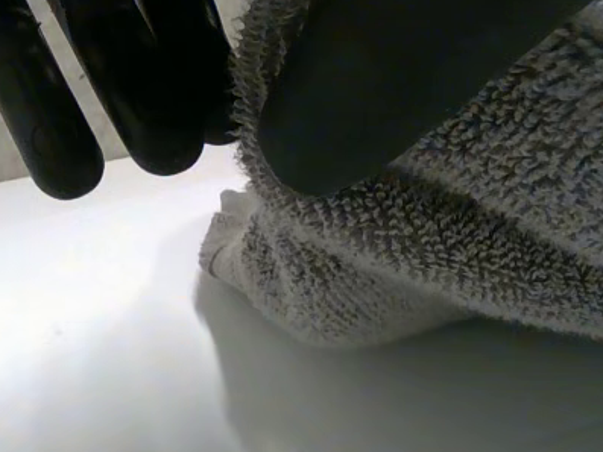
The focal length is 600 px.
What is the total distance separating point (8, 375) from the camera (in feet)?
0.942

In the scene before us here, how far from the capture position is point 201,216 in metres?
0.463

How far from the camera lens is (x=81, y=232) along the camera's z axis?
454mm

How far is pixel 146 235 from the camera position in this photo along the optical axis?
0.435m

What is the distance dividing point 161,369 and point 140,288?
3.55 inches

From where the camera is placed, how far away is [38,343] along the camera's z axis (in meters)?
0.311

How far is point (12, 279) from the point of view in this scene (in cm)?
38.7

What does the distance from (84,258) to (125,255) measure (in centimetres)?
3.0

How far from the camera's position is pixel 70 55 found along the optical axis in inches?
23.96

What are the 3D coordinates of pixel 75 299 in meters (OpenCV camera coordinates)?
(-0.138, 0.045, 0.354)

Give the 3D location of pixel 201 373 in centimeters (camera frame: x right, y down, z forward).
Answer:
(-4.6, 6.7, 27.3)

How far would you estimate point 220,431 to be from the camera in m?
0.237

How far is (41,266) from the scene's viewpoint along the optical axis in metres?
0.403

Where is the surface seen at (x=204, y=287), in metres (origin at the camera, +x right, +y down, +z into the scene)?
(-0.058, 0.036, 0.350)
